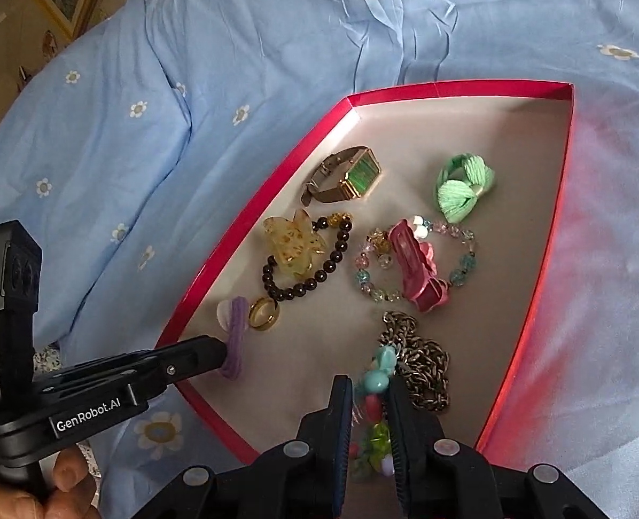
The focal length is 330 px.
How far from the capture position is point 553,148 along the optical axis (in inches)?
6.24

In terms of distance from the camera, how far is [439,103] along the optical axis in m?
0.240

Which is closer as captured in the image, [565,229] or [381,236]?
[565,229]

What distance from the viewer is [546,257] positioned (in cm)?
9.9

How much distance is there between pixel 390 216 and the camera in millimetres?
199

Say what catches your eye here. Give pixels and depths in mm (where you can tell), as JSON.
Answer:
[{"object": "wristwatch", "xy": [350, 180], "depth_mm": 219}, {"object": "clear pastel bead bracelet", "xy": [459, 255]}, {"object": "green hair tie", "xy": [465, 186]}, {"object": "gold ring", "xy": [264, 314]}, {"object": "pink hair clip", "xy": [419, 266], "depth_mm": 144}]

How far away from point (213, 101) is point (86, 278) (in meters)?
0.457

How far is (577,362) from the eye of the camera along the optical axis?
90mm

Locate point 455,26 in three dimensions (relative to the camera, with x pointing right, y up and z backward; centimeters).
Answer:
(15.4, 30.2, -31.2)

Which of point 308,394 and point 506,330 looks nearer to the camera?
point 506,330

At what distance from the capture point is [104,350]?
37.6cm

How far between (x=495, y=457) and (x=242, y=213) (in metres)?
0.227

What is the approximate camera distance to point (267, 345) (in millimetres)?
188

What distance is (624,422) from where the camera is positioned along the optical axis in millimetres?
65

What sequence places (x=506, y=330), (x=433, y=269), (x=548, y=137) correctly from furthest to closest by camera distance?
(x=548, y=137)
(x=433, y=269)
(x=506, y=330)

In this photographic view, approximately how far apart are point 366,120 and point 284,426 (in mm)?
269

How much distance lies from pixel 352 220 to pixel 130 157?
67.5cm

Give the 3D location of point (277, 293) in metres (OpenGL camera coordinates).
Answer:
(-0.026, -0.021, -0.205)
